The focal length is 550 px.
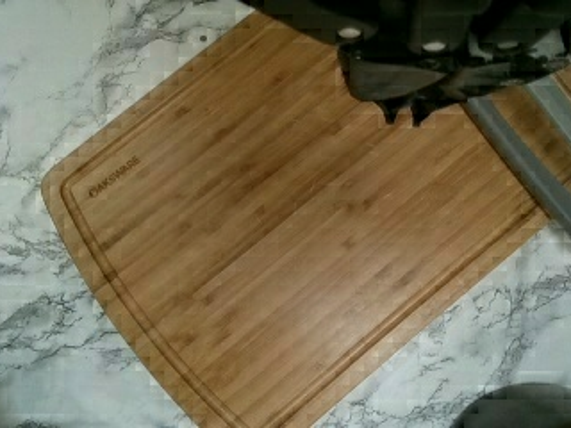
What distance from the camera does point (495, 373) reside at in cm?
43.2

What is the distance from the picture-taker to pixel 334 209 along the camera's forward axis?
0.445 meters

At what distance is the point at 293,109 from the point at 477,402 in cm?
27.7

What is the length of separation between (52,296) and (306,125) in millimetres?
247

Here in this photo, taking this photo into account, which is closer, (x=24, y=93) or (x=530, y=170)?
(x=530, y=170)

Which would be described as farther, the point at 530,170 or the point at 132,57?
the point at 132,57

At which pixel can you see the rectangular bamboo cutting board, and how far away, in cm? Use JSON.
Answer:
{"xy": [297, 232], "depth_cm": 44.5}

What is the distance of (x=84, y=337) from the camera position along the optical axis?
447mm

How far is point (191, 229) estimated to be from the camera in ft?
1.477

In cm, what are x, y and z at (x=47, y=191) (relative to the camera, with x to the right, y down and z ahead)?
(-19.6, -1.8, 46.3)

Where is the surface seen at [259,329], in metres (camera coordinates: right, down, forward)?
(-0.020, 0.091, 0.437)

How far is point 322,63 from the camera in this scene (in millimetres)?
462

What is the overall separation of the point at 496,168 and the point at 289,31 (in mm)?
207

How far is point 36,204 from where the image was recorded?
46.3cm

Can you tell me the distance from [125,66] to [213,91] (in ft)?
0.254

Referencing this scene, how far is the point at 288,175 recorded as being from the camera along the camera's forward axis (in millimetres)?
452

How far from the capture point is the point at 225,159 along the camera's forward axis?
0.457 metres
